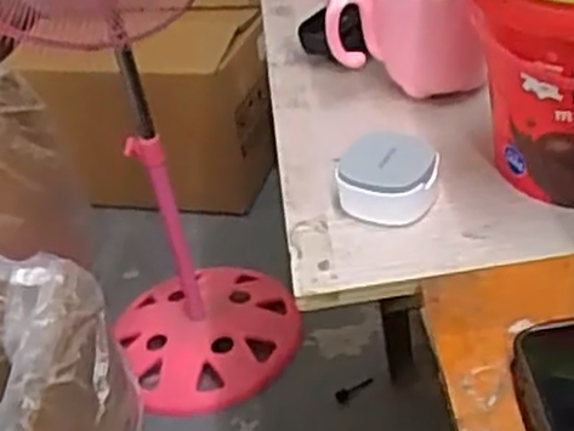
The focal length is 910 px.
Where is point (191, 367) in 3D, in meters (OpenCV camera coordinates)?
(-0.142, 0.228, 1.414)

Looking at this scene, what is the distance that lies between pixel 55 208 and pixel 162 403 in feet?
1.06

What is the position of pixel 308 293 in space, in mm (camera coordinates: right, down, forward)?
(12, 40, 477)

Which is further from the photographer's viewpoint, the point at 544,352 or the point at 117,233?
the point at 117,233

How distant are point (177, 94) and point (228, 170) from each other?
0.585 feet

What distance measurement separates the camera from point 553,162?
0.48 m

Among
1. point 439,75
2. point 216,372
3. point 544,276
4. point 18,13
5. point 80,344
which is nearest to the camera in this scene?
point 544,276

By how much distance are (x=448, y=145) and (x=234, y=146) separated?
1.11 metres

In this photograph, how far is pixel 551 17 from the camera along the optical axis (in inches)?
16.59

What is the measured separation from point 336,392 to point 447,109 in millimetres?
853

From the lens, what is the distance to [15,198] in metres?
1.27

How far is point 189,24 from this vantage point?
1.65 metres

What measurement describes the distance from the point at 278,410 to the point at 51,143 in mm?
519

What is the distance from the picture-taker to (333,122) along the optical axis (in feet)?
1.95

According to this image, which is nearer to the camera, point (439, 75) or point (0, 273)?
point (439, 75)

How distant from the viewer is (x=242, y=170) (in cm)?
168.2

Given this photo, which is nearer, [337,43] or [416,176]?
[416,176]

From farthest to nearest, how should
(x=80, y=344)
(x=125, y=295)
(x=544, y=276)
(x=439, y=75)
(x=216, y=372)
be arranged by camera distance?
1. (x=125, y=295)
2. (x=216, y=372)
3. (x=80, y=344)
4. (x=439, y=75)
5. (x=544, y=276)

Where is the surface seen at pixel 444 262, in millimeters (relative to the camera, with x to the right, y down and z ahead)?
(83, 25, 476)

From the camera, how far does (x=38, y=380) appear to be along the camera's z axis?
2.641 ft

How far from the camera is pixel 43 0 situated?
1.08 m

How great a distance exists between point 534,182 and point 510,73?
77 mm

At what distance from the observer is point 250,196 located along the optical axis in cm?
171.3
